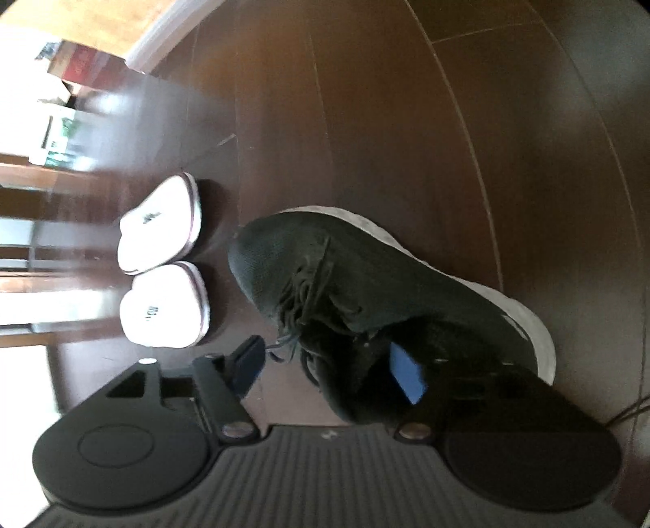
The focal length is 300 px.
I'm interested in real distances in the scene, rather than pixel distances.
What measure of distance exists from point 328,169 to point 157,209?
0.236 m

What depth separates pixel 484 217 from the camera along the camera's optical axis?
20.1 cm

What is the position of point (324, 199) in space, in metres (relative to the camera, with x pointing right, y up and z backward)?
(0.001, 0.065, -0.272)

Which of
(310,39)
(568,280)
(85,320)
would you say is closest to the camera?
(568,280)

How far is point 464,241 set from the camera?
0.209 metres

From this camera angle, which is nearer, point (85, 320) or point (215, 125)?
point (215, 125)

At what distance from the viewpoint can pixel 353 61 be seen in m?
0.254

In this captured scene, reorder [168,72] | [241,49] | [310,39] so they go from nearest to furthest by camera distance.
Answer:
[310,39], [241,49], [168,72]

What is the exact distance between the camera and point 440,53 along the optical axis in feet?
0.684

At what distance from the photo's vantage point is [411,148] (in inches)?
9.03

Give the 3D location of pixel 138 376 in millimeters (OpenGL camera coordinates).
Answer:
(-56, -32, -74)

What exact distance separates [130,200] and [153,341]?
1.032ft

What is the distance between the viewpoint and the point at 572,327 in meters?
0.164

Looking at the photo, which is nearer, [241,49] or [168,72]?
[241,49]

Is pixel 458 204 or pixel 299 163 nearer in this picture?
pixel 458 204

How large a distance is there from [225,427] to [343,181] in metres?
0.238

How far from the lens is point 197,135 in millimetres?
380

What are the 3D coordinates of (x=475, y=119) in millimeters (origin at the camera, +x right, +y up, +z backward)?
(124, 122, -199)

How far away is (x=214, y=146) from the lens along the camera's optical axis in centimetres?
35.8

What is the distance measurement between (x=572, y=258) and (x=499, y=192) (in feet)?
0.251

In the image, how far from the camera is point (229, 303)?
335 mm

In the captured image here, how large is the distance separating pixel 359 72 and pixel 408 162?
0.115 meters

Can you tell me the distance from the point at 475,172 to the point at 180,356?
42.9cm
